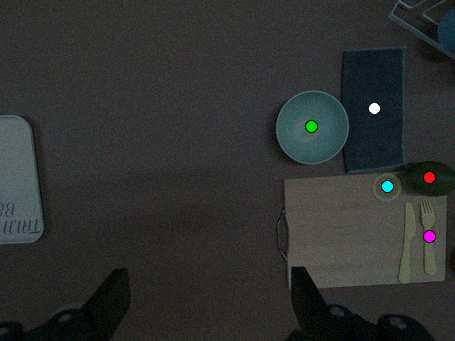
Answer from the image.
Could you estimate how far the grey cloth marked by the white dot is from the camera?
About 54 cm
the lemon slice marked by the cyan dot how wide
About 6 cm
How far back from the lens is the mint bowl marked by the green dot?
About 54 cm
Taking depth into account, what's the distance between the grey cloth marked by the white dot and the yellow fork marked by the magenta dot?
About 29 cm
